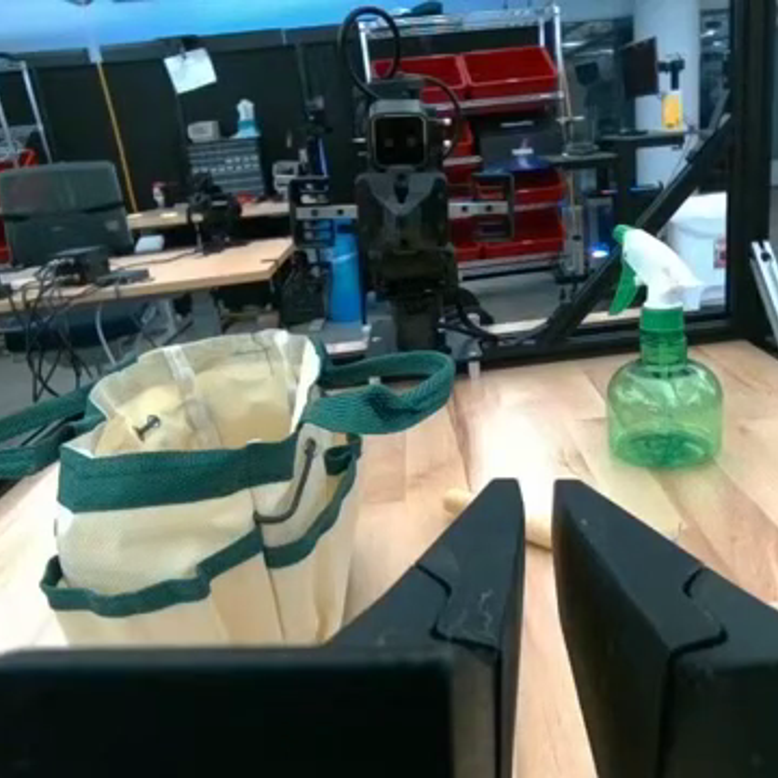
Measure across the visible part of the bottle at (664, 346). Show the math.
Physical span ≈ 16.1 cm
Endpoints: (664, 245), (664, 467)
Span in the image = 467 - 245 = 222 px
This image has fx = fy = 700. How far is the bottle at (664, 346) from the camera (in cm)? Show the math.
Distance from the camera = focal length * physical span / span in the image = 700 * 16.1 / 222 = 50.8 cm
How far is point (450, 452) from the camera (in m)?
0.577
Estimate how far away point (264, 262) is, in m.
2.082
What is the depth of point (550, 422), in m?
0.616
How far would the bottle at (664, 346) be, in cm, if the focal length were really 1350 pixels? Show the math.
Distance from the camera = focal length * physical span / span in the image = 1350 * 16.1 / 222 = 97.9 cm
